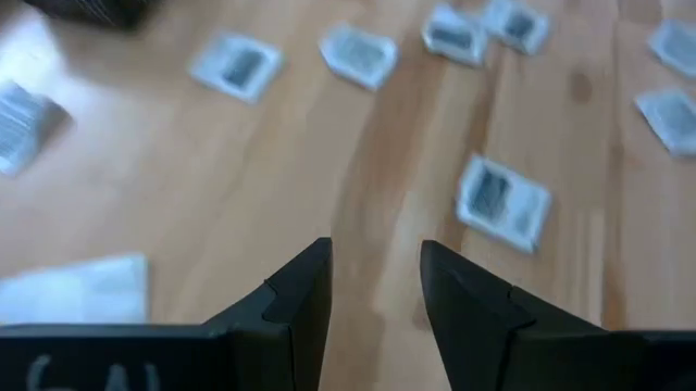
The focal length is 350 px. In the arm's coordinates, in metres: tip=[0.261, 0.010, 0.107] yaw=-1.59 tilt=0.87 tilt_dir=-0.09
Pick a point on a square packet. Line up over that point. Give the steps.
Square packet: at (501, 202)
Where the gripper would land: (352, 325)
Error right in the image ~ 0.103 m
Error up in the image ~ 0.081 m
Image right, in the arm's axes = (cos(yaw), sin(yaw)) = (cos(-1.59), sin(-1.59)) = (-0.019, -1.000)
Image up, in the arm's axes = (-sin(yaw), cos(yaw)) = (1.000, -0.019)
Move = error right * image right + error up * image up = 0.103 * (-0.019, -1.000) + 0.081 * (1.000, -0.019) = (0.079, -0.105) m
Target = tip + move = (0.261, 0.010) + (0.079, -0.105) = (0.340, -0.095) m
Length of the move = sqrt(0.079**2 + (-0.105)**2) = 0.131 m
Lined up already (within 0.02 m)? 0.131 >= 0.02, so no
